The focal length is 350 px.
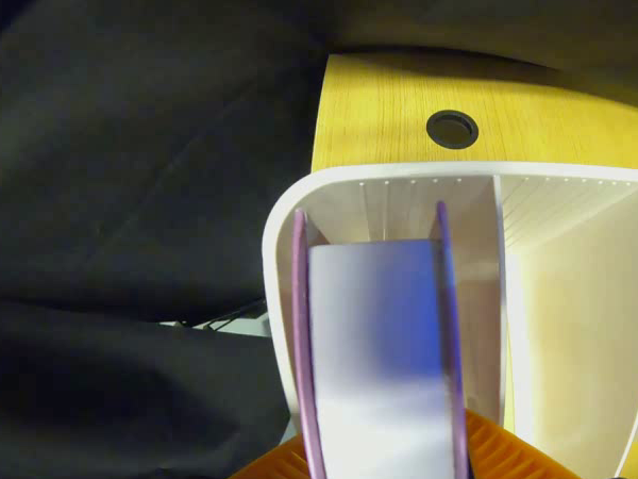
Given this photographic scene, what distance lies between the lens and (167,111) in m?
0.259

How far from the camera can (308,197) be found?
11.5cm

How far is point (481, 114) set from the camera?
1.055 feet

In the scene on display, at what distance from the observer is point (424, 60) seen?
0.346m

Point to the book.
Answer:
[385,413]

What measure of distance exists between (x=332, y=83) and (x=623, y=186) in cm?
33.5

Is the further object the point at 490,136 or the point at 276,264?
the point at 490,136

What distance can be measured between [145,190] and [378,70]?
28.9 centimetres

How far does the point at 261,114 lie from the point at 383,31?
0.167m

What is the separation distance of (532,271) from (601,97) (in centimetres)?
31.4

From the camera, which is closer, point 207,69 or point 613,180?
point 613,180

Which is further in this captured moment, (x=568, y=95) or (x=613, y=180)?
(x=568, y=95)

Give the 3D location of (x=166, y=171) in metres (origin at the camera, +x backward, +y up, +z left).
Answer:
(-0.309, 0.076, 0.154)

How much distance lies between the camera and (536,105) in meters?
0.311

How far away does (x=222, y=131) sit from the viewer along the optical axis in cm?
33.4

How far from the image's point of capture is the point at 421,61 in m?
0.346

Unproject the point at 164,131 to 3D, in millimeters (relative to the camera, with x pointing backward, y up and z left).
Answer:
(-273, 110, 146)

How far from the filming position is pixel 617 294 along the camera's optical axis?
4.92 inches
